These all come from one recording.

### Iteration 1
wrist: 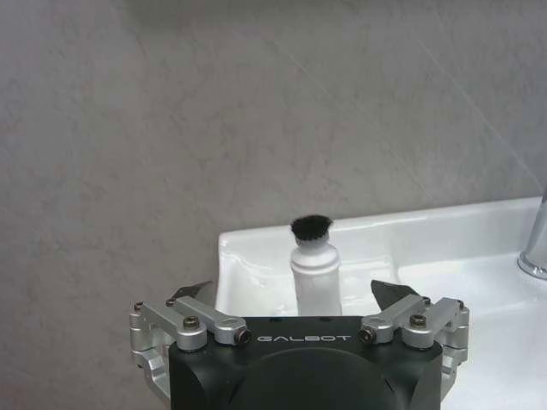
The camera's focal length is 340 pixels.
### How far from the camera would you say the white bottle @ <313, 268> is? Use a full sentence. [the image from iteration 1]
The white bottle @ <313, 268> appears at a camera distance of 25.3 cm.

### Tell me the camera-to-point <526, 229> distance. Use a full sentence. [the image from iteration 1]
Point <526, 229> appears at a camera distance of 43.9 cm.


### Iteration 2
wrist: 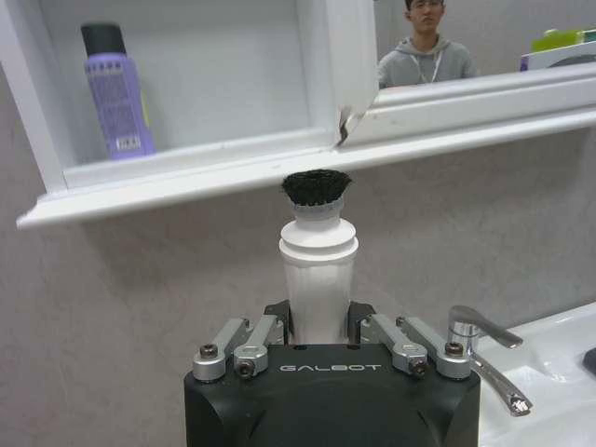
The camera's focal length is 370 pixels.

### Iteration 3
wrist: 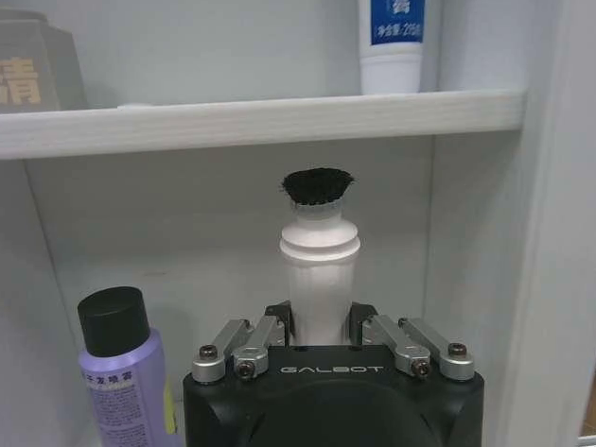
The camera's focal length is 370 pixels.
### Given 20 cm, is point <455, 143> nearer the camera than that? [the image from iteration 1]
no

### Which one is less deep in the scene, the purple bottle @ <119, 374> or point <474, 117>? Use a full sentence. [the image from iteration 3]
Out of the purple bottle @ <119, 374> and point <474, 117>, closest to the camera is point <474, 117>.

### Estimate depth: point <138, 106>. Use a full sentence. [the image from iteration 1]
Measured from the camera, point <138, 106> is 38.1 cm away.

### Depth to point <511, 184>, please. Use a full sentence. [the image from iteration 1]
Along the camera's viewing axis, point <511, 184> is 44.5 cm out.

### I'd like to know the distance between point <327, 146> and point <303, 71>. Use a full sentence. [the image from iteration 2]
Taking depth into account, point <327, 146> and point <303, 71> are 12.2 cm apart.

